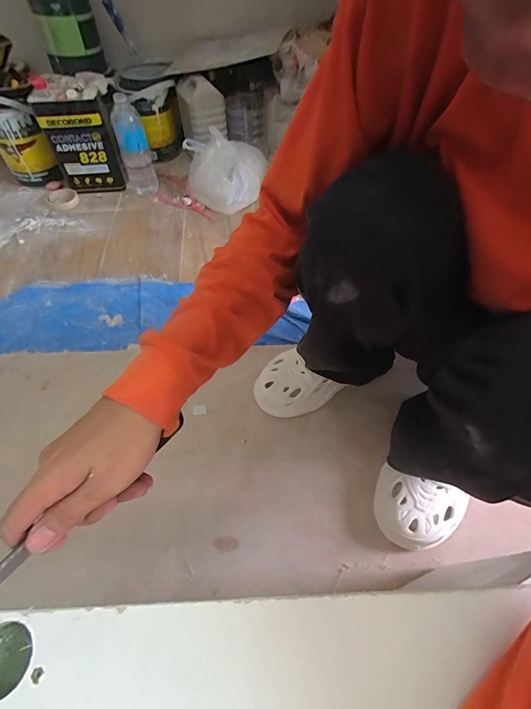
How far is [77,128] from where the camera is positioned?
2.985ft

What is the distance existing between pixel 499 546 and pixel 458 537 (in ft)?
0.16

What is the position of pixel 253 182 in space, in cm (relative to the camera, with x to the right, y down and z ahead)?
(-3.6, -49.9, 99.9)

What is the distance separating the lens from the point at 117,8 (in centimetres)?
102.7

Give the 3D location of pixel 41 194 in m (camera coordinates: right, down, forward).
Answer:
(-0.701, -0.501, 1.077)

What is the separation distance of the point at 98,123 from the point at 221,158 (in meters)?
0.34

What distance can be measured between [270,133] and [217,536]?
46.63 inches

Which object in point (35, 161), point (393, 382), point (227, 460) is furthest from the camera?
point (35, 161)

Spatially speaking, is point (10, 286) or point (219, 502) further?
point (10, 286)

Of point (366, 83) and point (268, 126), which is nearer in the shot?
point (366, 83)

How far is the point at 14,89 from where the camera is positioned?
920 mm

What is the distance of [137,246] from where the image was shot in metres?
0.92

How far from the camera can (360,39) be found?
211 millimetres

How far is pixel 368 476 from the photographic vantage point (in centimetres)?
53.2

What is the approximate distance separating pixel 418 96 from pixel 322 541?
0.50 metres

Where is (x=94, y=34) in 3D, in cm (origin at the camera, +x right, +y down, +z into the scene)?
(-51.1, -95.6, 102.9)

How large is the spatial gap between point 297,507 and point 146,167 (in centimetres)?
100.3

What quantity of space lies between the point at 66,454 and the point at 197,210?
0.94 m

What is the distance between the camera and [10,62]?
1.01 meters

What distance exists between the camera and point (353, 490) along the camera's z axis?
1.704ft

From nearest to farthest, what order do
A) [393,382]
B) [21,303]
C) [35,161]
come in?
1. [393,382]
2. [21,303]
3. [35,161]

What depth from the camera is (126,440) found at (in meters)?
0.23

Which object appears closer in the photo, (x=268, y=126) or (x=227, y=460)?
(x=227, y=460)
